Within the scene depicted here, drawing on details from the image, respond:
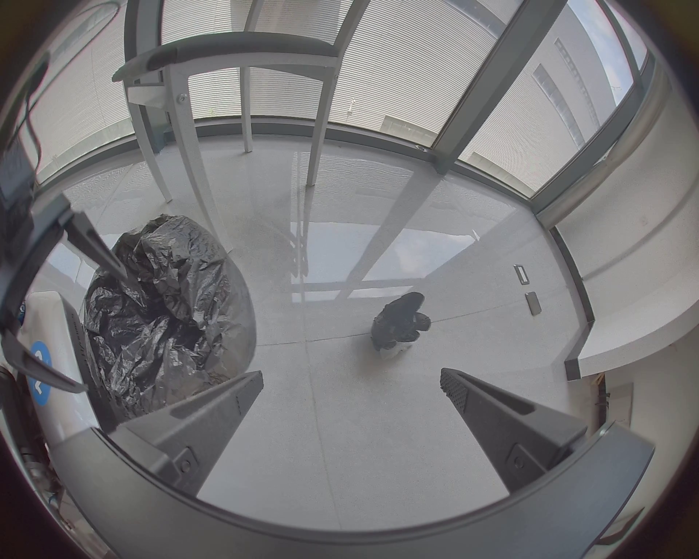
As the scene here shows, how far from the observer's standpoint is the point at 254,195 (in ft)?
1.766

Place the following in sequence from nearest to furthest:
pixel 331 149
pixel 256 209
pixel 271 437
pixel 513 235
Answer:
pixel 271 437, pixel 256 209, pixel 331 149, pixel 513 235

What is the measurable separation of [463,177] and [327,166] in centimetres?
95.0

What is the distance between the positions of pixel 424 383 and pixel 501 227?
1062 millimetres

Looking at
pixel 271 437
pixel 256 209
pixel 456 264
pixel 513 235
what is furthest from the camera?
pixel 513 235

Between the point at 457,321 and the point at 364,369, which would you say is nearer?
the point at 364,369

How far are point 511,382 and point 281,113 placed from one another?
1.479 m

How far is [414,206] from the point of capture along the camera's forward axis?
2.366 ft

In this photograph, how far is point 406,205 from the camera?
71.1 cm

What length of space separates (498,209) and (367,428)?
1451 millimetres

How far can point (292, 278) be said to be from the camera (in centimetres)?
46.1

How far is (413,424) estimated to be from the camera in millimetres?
380

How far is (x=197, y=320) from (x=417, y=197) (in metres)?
0.858

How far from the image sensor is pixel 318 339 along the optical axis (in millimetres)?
416

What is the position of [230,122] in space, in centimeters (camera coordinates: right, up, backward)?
(-52.4, 69.2, -58.7)

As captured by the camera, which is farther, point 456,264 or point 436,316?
point 456,264

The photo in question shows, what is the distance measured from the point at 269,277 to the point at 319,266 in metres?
0.132

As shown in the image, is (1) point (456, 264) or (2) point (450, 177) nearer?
(1) point (456, 264)

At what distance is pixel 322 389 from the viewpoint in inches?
14.64

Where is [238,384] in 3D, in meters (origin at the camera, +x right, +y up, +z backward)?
(-0.047, -0.044, -0.066)

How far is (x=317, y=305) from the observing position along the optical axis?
450 millimetres

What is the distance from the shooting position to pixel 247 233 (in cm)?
47.8

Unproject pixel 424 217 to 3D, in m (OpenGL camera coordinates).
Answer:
(0.303, 0.253, -0.710)
